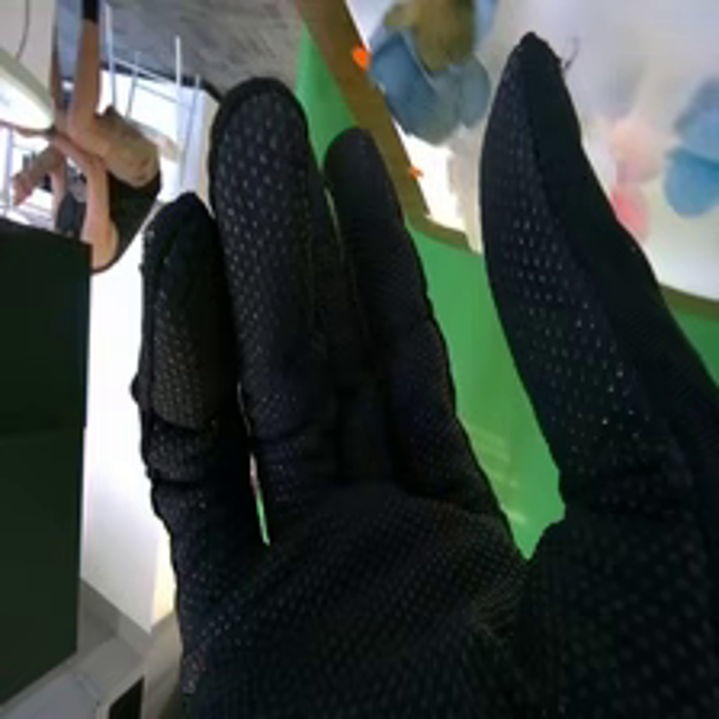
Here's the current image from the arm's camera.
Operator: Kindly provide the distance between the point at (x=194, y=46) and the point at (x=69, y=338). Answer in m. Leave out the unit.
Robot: 1.78
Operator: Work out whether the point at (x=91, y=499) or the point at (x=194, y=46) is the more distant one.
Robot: point at (x=91, y=499)
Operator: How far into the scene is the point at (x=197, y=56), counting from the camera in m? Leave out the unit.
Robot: 2.00
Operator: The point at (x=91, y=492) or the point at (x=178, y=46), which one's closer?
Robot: point at (x=178, y=46)
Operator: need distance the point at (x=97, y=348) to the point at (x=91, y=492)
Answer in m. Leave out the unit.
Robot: 0.57
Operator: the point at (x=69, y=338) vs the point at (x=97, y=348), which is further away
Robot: point at (x=97, y=348)
